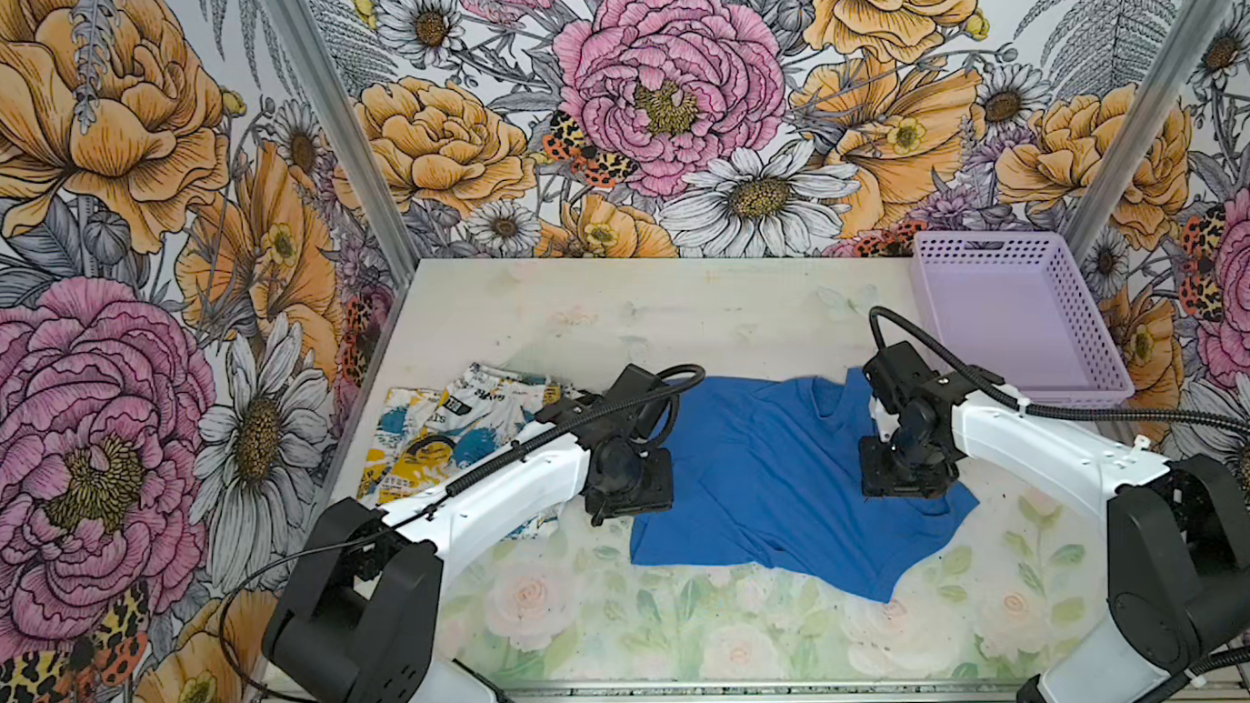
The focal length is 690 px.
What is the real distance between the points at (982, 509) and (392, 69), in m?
1.03
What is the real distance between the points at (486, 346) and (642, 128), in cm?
43.1
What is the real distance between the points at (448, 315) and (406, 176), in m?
0.23
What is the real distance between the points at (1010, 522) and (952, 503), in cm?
8.8
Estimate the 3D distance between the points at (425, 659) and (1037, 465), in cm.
48.6
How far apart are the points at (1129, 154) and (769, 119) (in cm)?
56.1
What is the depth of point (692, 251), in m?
1.26
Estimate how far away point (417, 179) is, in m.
1.14
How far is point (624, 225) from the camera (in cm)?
121.9
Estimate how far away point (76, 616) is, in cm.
61.9
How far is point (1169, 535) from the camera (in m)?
0.46
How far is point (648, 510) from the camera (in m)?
0.79
